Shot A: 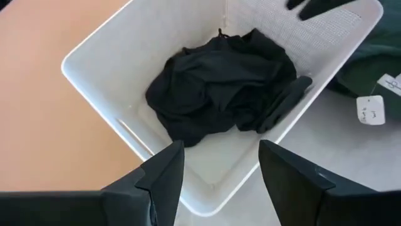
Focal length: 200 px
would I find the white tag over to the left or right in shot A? right
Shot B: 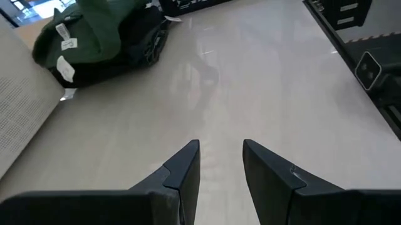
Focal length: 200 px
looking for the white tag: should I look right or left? left
